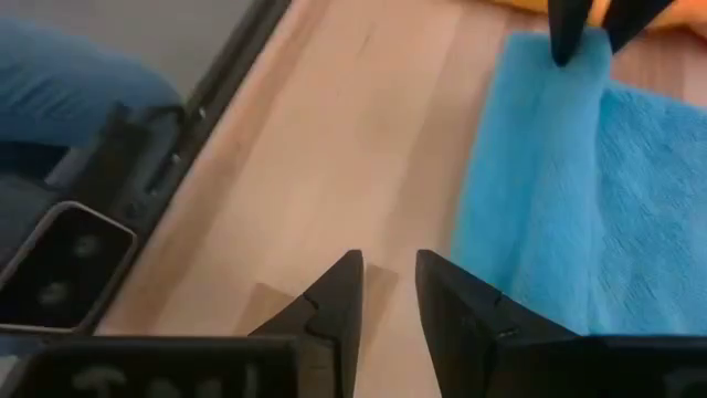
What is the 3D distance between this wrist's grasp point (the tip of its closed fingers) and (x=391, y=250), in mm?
61

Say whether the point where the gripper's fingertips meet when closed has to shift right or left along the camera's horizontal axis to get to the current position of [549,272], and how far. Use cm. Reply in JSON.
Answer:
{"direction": "right", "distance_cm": 7.2}

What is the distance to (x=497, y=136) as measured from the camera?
0.183m

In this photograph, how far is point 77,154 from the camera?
0.137 m

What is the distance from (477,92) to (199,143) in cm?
15.7

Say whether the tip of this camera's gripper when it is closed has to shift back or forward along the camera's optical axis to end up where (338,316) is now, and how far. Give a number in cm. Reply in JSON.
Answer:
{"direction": "back", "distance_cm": 4.4}

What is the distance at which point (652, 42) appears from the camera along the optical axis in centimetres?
22.1

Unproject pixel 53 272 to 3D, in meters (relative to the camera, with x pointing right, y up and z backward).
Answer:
(-0.105, -0.025, -0.123)

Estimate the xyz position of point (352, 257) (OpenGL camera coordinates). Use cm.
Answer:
(-0.1, -1.6, -9.9)

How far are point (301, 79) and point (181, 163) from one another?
0.080m

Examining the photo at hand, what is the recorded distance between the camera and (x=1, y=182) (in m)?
0.115

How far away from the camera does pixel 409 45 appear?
0.217 metres

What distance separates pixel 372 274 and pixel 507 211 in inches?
2.74

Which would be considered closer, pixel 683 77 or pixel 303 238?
pixel 303 238

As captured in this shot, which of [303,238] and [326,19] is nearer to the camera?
[303,238]

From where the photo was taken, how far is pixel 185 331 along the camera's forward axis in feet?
0.502

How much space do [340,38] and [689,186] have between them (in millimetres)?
206

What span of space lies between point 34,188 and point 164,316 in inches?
2.76

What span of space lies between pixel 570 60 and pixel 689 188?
0.091 meters

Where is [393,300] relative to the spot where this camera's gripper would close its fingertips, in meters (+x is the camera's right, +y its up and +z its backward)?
(0.007, -0.026, -0.052)

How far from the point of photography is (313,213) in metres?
0.175

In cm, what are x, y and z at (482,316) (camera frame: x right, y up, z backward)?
(2.3, -2.1, -6.5)

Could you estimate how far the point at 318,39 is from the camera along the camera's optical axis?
21.6 centimetres

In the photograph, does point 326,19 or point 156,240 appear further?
point 326,19

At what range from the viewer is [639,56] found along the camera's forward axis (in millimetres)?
217
